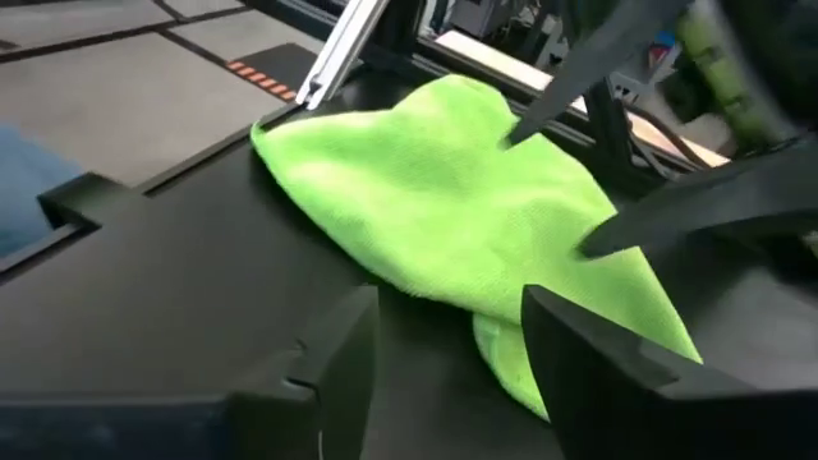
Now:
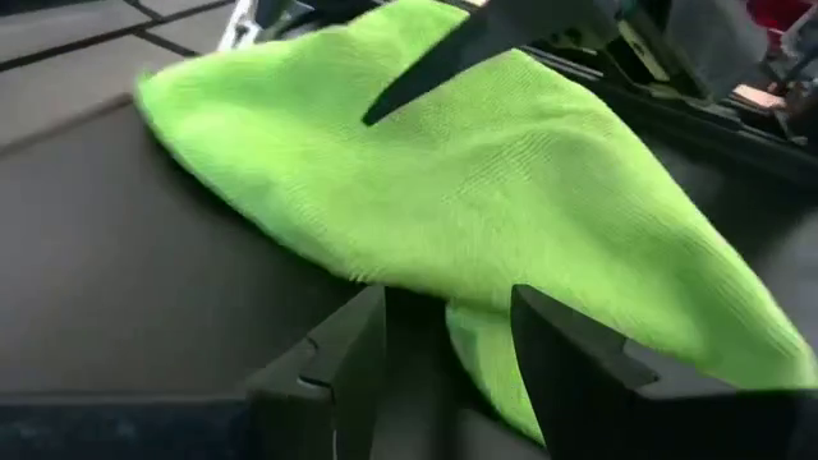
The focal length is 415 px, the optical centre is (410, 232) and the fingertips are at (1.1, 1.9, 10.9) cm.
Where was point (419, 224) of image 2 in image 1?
[458, 263]
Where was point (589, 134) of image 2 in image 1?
[579, 201]
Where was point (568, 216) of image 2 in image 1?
[560, 263]
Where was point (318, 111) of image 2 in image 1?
[390, 171]
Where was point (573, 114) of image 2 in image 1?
[568, 183]
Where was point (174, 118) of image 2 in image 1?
[285, 167]
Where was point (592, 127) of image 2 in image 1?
[581, 195]
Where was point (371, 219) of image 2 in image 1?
[426, 257]
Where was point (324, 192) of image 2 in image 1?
[395, 232]
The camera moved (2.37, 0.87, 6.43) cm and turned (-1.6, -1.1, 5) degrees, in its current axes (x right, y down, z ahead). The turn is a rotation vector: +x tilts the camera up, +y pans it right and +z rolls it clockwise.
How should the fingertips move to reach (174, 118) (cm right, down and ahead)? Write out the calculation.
In image 1: (285, 167)
Lens distortion: small
With the camera's turn undone = (285, 167) rotated by (1.6, 1.1, -5) degrees = (287, 166)
Shift in x = 287 - 174 = 113 px
Pixels from centre = 287 - 410 = -123 px
Depth = (focal length × move right - pixels from centre × move ahead) / shift = (415 × 2.37 - (-123) × 6.43) / 113 = (983.55 - (-790.89)) / 113 = 1774.44 / 113 = 15.7 cm
Right of the camera = (x - centre x) × depth / focal length = (174 - 410) × 15.7 / 415 = -8.9 cm
Down from the camera = (y - centre y) × depth / focal length = (118 - 232) × 15.7 / 415 = -4.3 cm
From the fingertips = (right, down, depth) - fingertips = (-8.9, -4.3, 15.7) - (1.1, 1.9, 10.9) = (-10.0, -6.2, 4.8) cm
Is that point where the fingertips would close? no
